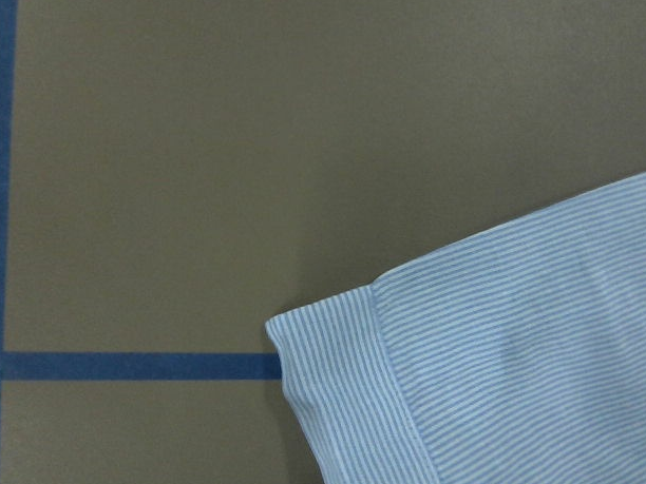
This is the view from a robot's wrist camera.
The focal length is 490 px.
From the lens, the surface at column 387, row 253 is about 187 mm away.
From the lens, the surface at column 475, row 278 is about 190 mm away.
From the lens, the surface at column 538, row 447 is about 196 mm away.
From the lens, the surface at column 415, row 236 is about 189 mm away.
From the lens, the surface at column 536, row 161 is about 195 mm away.
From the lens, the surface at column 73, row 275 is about 168 mm away.
